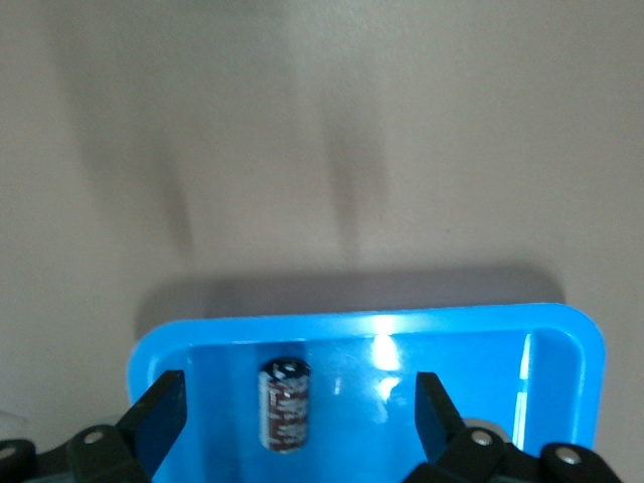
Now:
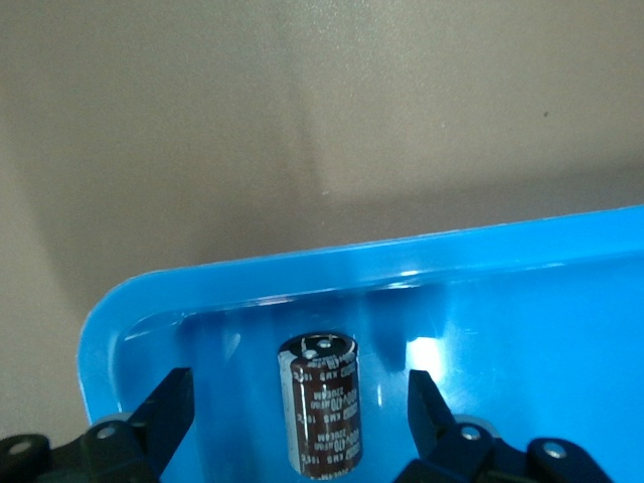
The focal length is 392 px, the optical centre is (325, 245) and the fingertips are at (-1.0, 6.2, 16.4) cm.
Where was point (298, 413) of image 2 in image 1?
[268, 412]
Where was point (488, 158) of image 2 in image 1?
[409, 255]
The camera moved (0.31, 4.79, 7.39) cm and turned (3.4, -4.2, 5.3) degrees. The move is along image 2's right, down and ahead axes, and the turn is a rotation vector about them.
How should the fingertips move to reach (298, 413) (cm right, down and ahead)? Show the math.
Same point in image 1: (268, 412)
Lens distortion: small
Without the rotation = (268, 412) rotated by (-3.4, 4.2, -5.3) degrees = (313, 442)
Disparity in y = 442 - 413 = 29 px
Pixels from centre = 442 - 245 = 197 px
Depth = (focal length * move down - pixels from centre * move ahead) / disparity = (392 * 4.79 - 197 * 7.39) / 29 = (1877.68 - 1455.83) / 29 = 421.85 / 29 = 14.5 cm
Right of the camera = (x - centre x) * depth / focal length = (298 - 325) * 14.5 / 392 = -1.0 cm
Down from the camera = (y - centre y) * depth / focal length = (413 - 245) * 14.5 / 392 = 6.2 cm
From the fingertips = (right, down, depth) - fingertips = (-1.0, 6.2, 14.5) - (-1.0, 6.2, 16.4) = (0.0, 0.0, -1.9) cm
Between the fingers? yes
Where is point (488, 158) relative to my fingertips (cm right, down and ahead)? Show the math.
Same point in image 1: (409, 255)
Lens distortion: small
Without the rotation = (409, 255) rotated by (-3.4, 4.2, -5.3) degrees = (442, 269)
Disparity in y = 269 - 158 = 111 px
Pixels from centre = 269 - 245 = 24 px
Depth = (focal length * move down - pixels from centre * move ahead) / disparity = (392 * 4.79 - 24 * 7.39) / 111 = (1877.68 - 177.36) / 111 = 1700.32 / 111 = 15.3 cm
Right of the camera = (x - centre x) * depth / focal length = (488 - 325) * 15.3 / 392 = 6.4 cm
Down from the camera = (y - centre y) * depth / focal length = (158 - 245) * 15.3 / 392 = -3.4 cm
From the fingertips = (right, down, depth) - fingertips = (6.4, -3.4, 15.3) - (-1.0, 6.2, 16.4) = (7.4, -9.6, -1.1) cm
Between the fingers? no
